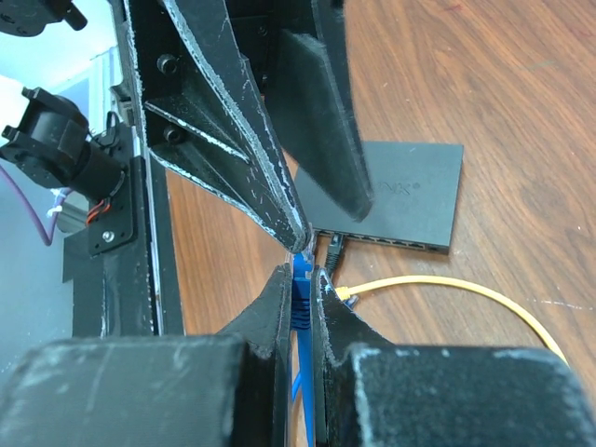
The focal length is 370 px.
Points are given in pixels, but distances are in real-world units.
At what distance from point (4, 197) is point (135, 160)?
10.39 inches

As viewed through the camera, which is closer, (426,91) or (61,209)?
(426,91)

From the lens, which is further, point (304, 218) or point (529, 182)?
point (529, 182)

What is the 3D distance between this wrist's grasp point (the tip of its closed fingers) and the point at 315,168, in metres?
0.044

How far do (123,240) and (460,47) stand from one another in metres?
0.454

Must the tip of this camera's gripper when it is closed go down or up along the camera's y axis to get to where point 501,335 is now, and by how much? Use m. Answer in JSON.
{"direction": "down", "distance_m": 0.067}

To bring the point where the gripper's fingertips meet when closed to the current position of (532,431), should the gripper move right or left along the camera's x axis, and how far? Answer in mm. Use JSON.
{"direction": "right", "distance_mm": 20}

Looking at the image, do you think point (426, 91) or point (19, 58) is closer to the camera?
point (426, 91)

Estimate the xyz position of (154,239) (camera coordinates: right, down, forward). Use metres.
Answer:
(-0.188, 0.013, 0.454)

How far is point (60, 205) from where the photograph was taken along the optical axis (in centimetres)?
52.1

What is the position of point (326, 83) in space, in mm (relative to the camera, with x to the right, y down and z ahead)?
(8, -53, 133)

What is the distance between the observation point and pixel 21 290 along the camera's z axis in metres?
0.490

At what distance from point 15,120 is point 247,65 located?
0.363 meters

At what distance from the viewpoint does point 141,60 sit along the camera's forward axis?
126 mm

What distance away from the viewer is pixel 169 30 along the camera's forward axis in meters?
0.124

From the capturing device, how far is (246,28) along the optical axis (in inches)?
5.56

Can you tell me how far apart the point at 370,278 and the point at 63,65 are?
664 millimetres

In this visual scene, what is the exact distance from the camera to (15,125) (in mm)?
355

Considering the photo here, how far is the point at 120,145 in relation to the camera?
1.699 feet

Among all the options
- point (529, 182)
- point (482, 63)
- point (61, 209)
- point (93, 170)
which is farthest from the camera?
point (61, 209)

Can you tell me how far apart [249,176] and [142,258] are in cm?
35.6

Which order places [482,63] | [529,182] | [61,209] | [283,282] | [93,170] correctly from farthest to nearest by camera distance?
[61,209] → [93,170] → [482,63] → [529,182] → [283,282]

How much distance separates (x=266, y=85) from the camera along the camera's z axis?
0.158 meters

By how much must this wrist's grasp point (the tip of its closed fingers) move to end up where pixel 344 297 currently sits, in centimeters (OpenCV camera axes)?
(3.7, 4.6, 19.2)

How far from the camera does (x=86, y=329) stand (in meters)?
0.427

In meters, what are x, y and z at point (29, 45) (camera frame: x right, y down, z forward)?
(-0.457, -0.305, 0.600)

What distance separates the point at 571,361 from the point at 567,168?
16.4 cm
